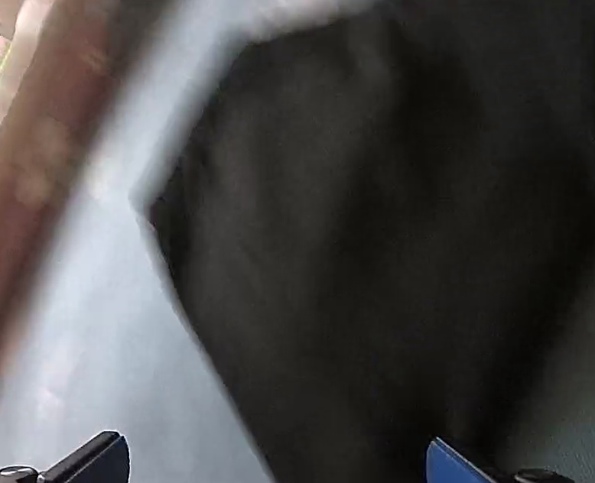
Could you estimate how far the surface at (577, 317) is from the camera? 14.7 centimeters
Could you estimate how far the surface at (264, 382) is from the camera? 22.5 centimeters
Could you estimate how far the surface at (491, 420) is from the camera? 15.4 centimeters
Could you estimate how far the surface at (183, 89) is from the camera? 59.1 centimeters
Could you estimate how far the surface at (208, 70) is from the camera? 54.2 centimeters
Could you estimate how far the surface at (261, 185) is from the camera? 28.2 centimeters
